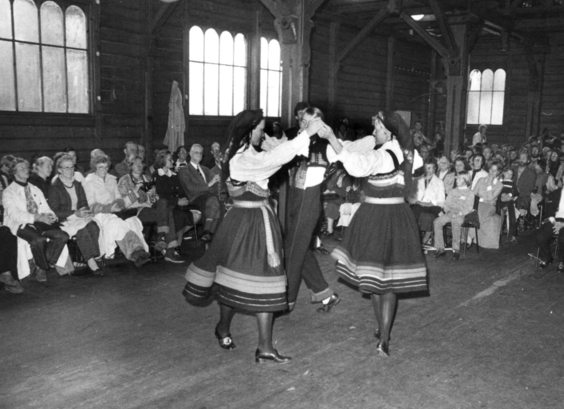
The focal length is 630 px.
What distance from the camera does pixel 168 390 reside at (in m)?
3.67

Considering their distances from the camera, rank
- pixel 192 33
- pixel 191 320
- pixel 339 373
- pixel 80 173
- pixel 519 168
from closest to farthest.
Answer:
pixel 339 373 < pixel 191 320 < pixel 80 173 < pixel 519 168 < pixel 192 33

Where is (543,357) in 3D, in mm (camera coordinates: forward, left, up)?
(4372, -1822, -1063)

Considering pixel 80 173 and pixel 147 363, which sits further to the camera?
pixel 80 173

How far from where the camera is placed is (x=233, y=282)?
3945 mm

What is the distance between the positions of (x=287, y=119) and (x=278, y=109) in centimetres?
649

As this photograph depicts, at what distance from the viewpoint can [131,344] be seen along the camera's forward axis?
14.5 feet

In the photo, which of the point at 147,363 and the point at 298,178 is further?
the point at 298,178

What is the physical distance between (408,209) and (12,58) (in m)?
6.85

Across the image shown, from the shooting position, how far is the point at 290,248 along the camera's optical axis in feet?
16.4

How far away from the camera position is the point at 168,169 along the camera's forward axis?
26.0 feet

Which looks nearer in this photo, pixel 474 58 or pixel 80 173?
pixel 80 173

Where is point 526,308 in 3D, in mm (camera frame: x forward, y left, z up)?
(5571, -2166, -925)

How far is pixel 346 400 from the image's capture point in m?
3.58

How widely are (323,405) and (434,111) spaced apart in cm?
1705

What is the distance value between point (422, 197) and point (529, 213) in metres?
2.56

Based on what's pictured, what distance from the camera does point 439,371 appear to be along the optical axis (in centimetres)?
405

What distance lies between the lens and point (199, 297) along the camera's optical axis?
13.7ft

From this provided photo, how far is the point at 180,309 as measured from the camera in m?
5.30

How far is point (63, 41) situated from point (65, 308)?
18.2ft

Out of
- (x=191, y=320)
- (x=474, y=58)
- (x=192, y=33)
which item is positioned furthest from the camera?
(x=474, y=58)

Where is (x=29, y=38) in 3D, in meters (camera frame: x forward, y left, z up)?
(9.01, 3.63, 2.38)

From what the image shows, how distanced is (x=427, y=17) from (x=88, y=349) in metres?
12.5
